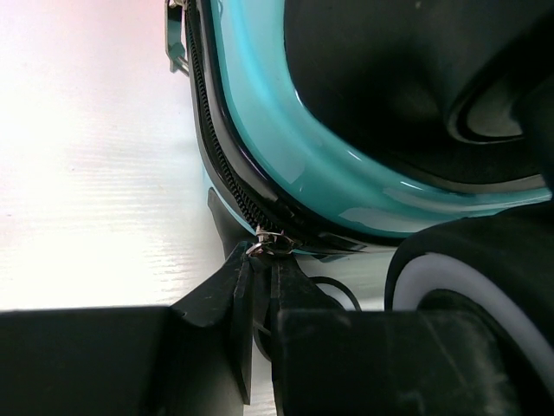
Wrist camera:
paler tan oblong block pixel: Not in this picture.
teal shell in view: Yes.
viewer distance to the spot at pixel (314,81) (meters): 0.088
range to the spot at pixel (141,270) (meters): 0.213
